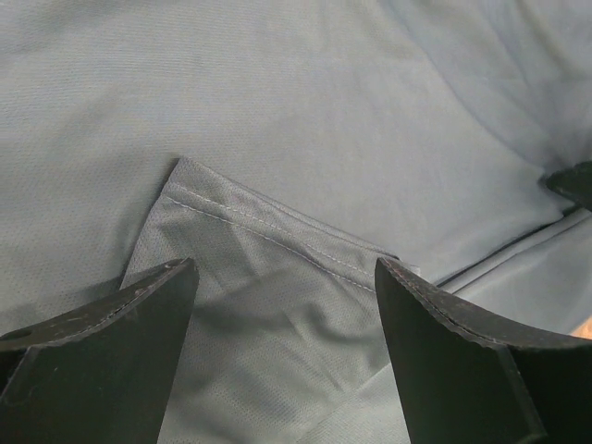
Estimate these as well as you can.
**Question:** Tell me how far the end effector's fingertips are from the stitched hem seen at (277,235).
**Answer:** approx 2.7 centimetres

